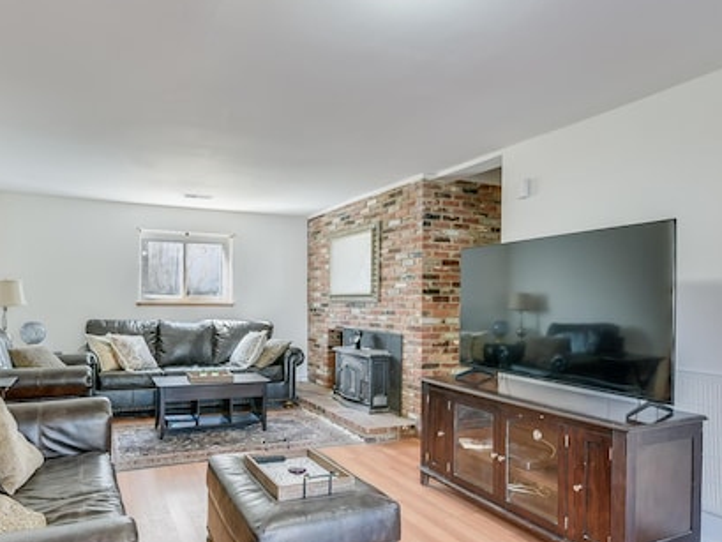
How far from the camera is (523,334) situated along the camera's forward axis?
3032mm

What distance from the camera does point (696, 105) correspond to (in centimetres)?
275

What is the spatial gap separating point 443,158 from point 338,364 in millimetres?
2527

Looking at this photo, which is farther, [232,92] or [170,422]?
[170,422]

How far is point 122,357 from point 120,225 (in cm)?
176

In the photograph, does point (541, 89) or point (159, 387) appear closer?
point (541, 89)

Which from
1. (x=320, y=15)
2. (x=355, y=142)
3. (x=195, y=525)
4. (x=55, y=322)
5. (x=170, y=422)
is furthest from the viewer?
(x=55, y=322)

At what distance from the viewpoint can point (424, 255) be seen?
445 centimetres

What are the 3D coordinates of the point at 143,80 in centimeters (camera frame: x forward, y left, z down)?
(249, 112, -97)

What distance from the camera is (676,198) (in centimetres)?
283

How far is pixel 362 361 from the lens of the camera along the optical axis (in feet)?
16.0

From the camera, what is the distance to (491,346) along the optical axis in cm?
325

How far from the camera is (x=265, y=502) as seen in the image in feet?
5.94

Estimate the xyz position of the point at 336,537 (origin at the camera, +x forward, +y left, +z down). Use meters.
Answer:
(1.72, 0.09, 0.95)

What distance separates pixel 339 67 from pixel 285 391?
142 inches

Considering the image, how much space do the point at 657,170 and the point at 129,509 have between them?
346 cm

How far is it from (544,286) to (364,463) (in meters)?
1.82

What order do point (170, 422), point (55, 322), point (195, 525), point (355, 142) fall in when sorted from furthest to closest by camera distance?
1. point (55, 322)
2. point (170, 422)
3. point (355, 142)
4. point (195, 525)

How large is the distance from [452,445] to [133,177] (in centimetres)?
357

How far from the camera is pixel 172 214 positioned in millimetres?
5968

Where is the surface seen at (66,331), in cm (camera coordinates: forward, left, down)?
(533, 338, 69)

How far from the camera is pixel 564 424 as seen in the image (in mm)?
2444

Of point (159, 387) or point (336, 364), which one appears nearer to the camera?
point (159, 387)
